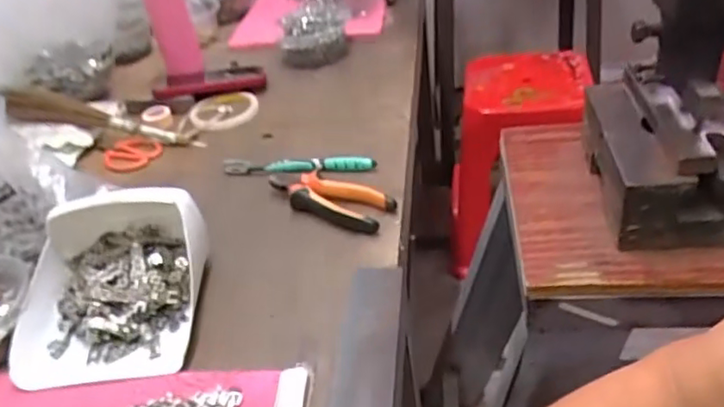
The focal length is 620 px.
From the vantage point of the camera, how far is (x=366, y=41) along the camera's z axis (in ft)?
3.437

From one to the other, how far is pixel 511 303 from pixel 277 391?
624 mm

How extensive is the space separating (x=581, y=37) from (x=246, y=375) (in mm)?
1541

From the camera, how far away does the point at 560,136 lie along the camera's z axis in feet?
2.588

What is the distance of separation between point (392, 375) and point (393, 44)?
0.677 metres

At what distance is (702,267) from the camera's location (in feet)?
1.896

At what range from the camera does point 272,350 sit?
52.7cm

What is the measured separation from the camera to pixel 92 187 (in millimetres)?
707

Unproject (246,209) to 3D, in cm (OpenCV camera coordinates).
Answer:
(-13.0, 0.6, 69.6)

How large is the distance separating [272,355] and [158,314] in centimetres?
11.0

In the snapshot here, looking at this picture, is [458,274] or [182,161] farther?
[458,274]

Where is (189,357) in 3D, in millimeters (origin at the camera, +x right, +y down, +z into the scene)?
(-144, 129, 517)

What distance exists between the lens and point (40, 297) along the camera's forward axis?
1.852 ft

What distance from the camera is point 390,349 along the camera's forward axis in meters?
0.503

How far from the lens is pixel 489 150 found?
1.442 m

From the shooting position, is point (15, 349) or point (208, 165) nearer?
point (15, 349)

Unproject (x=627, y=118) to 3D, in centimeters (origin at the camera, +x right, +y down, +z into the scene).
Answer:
(28.2, -9.0, 65.6)

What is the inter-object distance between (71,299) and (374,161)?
345 mm

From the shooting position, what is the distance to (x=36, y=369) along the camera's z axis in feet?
1.691

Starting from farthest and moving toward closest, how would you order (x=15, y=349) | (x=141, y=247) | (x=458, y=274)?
(x=458, y=274)
(x=141, y=247)
(x=15, y=349)

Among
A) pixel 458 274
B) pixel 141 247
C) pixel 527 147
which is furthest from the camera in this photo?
pixel 458 274

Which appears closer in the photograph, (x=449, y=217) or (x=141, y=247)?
(x=141, y=247)

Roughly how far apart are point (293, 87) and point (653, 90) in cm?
49.7
